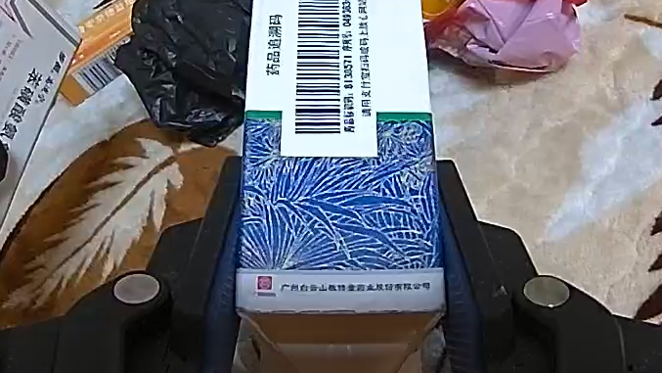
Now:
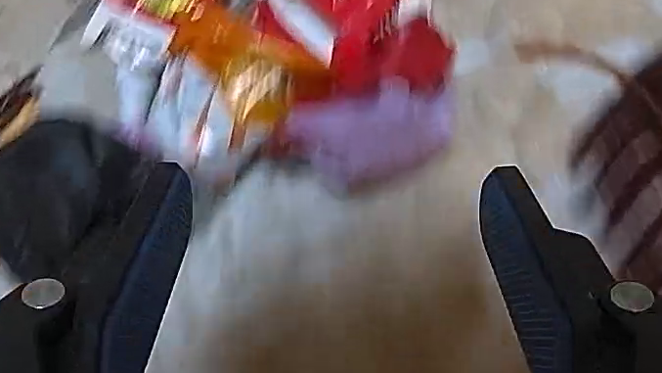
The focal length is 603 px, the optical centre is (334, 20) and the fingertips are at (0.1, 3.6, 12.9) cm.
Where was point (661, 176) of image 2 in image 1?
out of view
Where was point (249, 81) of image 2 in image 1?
out of view
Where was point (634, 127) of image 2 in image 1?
out of view
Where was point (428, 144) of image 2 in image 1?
[559, 53]
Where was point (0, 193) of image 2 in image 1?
[158, 16]
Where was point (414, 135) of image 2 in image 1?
[560, 39]
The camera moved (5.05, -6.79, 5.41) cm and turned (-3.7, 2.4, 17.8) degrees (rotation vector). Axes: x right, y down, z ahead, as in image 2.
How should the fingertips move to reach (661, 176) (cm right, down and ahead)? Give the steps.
In image 1: out of view, so can't triangulate
Depth: about 15.0 cm
Right of the camera: about 9.4 cm
Down from the camera: about 4.5 cm
From the fingertips = (right, down, depth) - fingertips = (9.4, 4.5, 15.0) - (0.1, 3.6, 12.9) = (9.3, 0.9, 2.1) cm
Would closing now pinch that exact spot? no
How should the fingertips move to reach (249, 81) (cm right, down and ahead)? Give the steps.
In image 1: out of view, so can't triangulate
Depth: about 21.5 cm
Right of the camera = (x - centre x) * depth / focal length = (249 - 334) * 21.5 / 603 = -3.0 cm
Down from the camera = (y - centre y) * depth / focal length = (81 - 20) * 21.5 / 603 = 2.2 cm
From the fingertips = (right, down, depth) - fingertips = (-3.0, 2.2, 21.5) - (0.1, 3.6, 12.9) = (-3.1, -1.4, 8.6) cm
Would closing now pinch that exact spot? no
